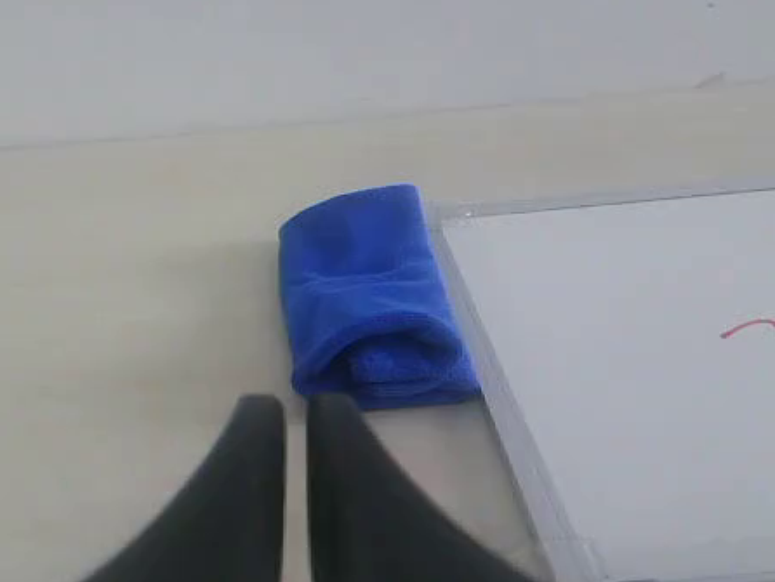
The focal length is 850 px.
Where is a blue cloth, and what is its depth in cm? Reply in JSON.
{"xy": [374, 336], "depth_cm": 39.7}
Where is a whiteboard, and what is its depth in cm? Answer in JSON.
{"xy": [682, 454], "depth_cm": 37.1}
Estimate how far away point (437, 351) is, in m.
0.395
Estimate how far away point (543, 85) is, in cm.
68.6
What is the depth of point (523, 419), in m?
0.393
